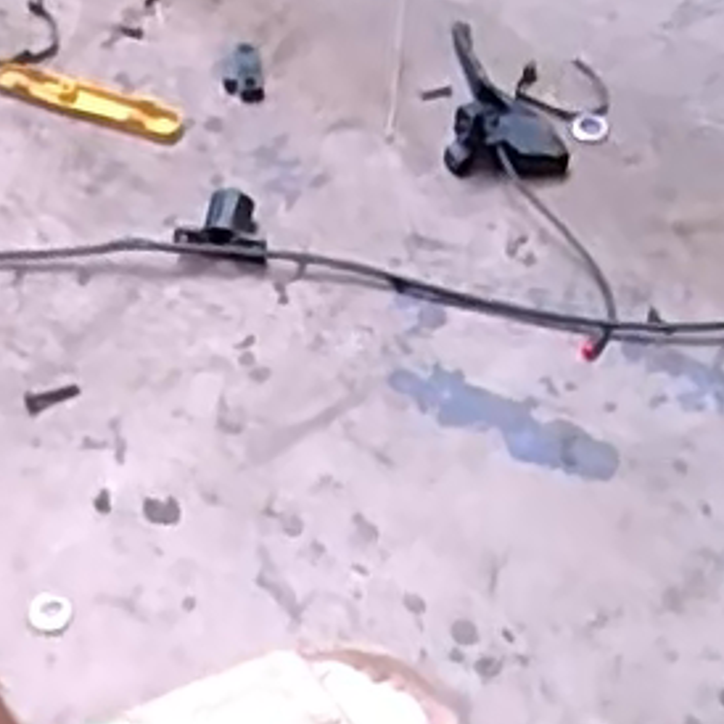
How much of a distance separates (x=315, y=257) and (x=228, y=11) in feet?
0.843

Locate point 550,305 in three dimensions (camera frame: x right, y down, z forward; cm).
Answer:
(12.3, -3.7, 97.9)

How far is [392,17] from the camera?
113.9 centimetres

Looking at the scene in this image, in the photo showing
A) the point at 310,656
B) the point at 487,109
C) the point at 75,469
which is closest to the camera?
the point at 310,656

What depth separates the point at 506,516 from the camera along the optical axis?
0.888m

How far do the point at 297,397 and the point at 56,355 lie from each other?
0.158m

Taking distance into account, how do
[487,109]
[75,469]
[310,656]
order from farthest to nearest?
[487,109] → [75,469] → [310,656]

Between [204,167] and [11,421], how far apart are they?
0.781 feet

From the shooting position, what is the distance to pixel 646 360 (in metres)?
0.932

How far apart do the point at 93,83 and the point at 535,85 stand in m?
0.322

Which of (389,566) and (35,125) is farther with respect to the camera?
(35,125)

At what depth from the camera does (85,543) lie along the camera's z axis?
35.49 inches

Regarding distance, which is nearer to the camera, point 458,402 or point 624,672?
point 624,672

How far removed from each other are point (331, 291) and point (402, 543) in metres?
0.191

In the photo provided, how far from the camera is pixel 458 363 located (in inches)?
37.65

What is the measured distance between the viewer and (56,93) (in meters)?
1.099

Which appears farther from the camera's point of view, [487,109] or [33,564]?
[487,109]

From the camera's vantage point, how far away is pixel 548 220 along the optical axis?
1017 mm

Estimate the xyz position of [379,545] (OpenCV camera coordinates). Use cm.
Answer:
(1.0, 10.6, 88.0)

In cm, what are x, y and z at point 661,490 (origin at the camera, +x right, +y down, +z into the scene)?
(17.7, 7.5, 89.3)

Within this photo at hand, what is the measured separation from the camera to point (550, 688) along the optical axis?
82.4 cm

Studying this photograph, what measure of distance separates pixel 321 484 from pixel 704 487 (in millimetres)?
227

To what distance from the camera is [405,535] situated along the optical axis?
0.884 metres
